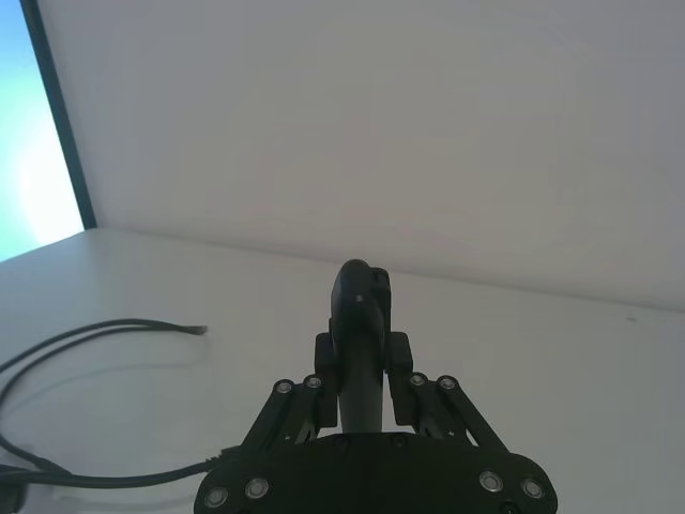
**So how far away from us is the point at (531, 369) in this picture (cm)?**
42.9 cm.

**Between the point at (469, 452) and the point at (172, 417), which is nearer the lens?**
The point at (469, 452).

**Looking at this photo, is the point at (230, 104) farther from the camera than the point at (526, 394)? True or false?**
True.

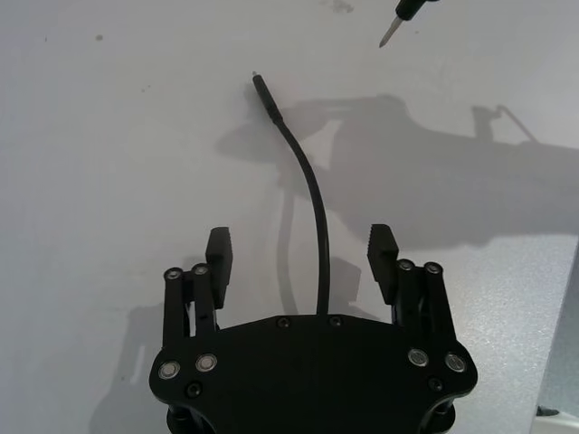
**So how far away from us is the point at (70, 331) in this picture (cm)?**
19.0 cm.

**Between the point at (339, 93) and the point at (477, 311), which is nearer the lens?**
The point at (477, 311).

**Looking at this photo, is the point at (403, 372) farther from the camera than the point at (342, 278)? True or false?**
False.

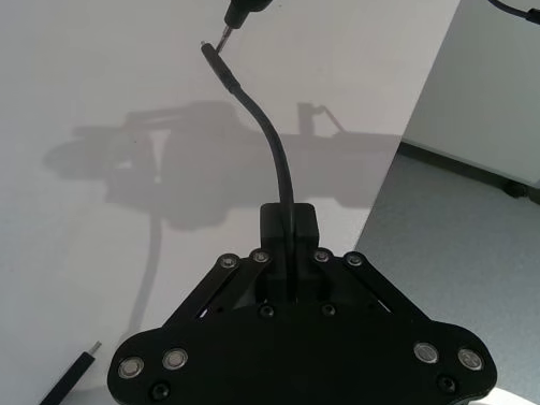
**So how far away from us is the point at (278, 48) in this picture (cm)?**
34.4 cm.

**Between the point at (295, 268) and the point at (345, 55), which is nearer the lens?**
The point at (295, 268).

**Looking at this photo, is the point at (216, 286) farther from the camera than the point at (439, 248)? True or false?**
False.

